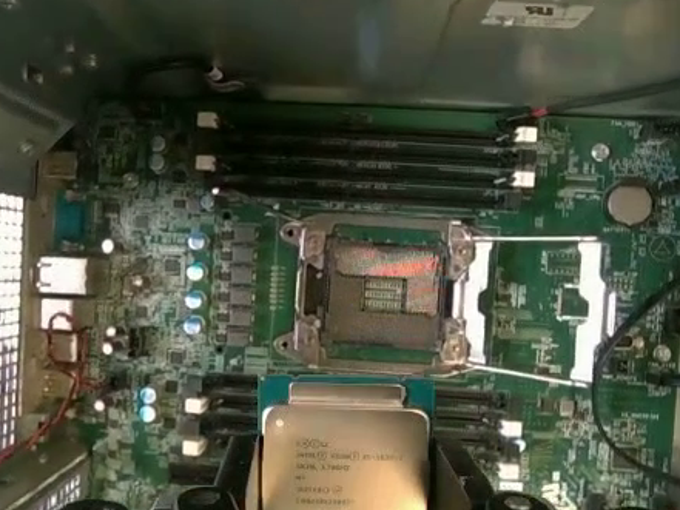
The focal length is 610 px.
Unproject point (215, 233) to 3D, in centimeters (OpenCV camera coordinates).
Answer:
(-6.3, -1.1, 30.4)

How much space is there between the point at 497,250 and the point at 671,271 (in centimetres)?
8.5

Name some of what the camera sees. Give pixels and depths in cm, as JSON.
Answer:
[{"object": "motherboard", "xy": [563, 278], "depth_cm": 30.3}, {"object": "cpu", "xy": [343, 475], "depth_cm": 13.9}]

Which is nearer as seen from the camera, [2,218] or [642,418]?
[2,218]

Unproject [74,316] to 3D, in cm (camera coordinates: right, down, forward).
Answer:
(-12.6, 2.9, 27.9)

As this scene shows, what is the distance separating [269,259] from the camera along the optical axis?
0.303 meters

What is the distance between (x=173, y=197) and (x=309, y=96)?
0.085 metres

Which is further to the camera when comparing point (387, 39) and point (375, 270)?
point (375, 270)

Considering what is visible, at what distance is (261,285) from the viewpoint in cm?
30.3

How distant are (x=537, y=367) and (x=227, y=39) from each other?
0.683 ft

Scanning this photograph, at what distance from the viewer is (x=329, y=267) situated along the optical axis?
298mm

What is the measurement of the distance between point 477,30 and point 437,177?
9.7 cm

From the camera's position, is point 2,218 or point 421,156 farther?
point 421,156

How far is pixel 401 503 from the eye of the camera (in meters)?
0.139

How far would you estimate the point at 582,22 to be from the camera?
200 mm

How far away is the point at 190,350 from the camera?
30.3 centimetres

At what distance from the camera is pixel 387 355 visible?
0.979 feet

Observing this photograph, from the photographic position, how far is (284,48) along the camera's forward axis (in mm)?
243
